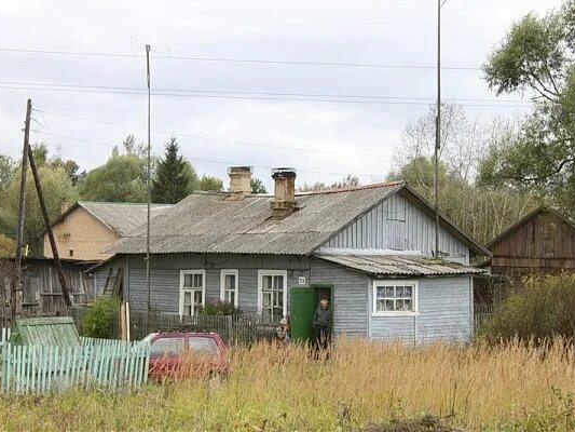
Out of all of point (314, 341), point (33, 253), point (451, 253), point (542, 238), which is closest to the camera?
point (314, 341)

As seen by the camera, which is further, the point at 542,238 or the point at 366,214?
the point at 542,238

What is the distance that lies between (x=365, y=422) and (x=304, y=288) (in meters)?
14.5

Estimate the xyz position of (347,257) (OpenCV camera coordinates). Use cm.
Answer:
(162, 111, 2629)

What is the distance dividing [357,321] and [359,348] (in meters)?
11.5

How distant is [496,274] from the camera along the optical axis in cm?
3742

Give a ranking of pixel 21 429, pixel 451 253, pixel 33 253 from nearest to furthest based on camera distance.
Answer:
pixel 21 429
pixel 451 253
pixel 33 253

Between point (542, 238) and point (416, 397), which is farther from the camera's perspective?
point (542, 238)

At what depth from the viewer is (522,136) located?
34144 mm

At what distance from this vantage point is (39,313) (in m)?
28.9

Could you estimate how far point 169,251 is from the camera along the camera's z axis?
29.2 m

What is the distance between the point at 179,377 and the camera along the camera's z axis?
12929 millimetres

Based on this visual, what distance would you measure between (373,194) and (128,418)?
17.4 m

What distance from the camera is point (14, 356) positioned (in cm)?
1432

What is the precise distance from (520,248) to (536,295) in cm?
2288

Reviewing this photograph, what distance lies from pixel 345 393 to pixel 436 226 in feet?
55.6

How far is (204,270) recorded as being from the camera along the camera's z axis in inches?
1153

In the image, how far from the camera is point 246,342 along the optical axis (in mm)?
22932

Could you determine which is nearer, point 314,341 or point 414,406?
point 414,406

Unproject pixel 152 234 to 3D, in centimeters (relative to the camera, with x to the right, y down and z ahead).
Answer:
(-442, 62, 3207)

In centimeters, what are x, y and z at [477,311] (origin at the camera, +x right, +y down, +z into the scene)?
(559, 281, 2885)

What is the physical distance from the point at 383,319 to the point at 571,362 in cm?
1266

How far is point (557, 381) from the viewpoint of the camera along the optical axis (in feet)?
38.9
